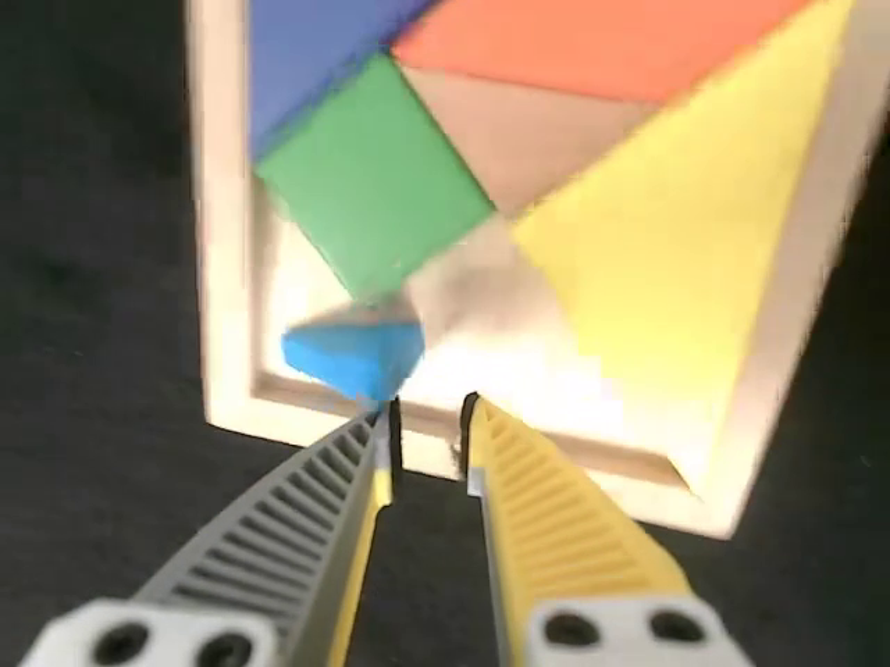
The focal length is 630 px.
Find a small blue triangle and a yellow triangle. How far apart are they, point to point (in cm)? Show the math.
Small blue triangle: at (363, 360), depth ≈ 13.0 cm
Yellow triangle: at (654, 246), depth ≈ 12.7 cm
Offset in the image plane ≈ 6.3 cm
Depth offset = 13.0 - 12.7 = 0.3 cm
Straight-line distance = √(offset in the image plane² + depth offset²) = √(6.3² + 0.3²) = 6.3 cm
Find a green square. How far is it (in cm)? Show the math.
Pixel: (369, 177)
Opposite edges: (318, 108), (431, 256)
Apparent size = √((431 - 318)² + (256 - 108)²) = 186 px
True size ≈ 3.7 cm
Distance = focal length × true size / apparent size = 630 × 3.7 / 186 = 12.5 cm
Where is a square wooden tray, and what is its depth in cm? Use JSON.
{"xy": [264, 281], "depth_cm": 14.7}
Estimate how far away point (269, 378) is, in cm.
15.5
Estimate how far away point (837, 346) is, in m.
0.131
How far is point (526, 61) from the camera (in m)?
0.118
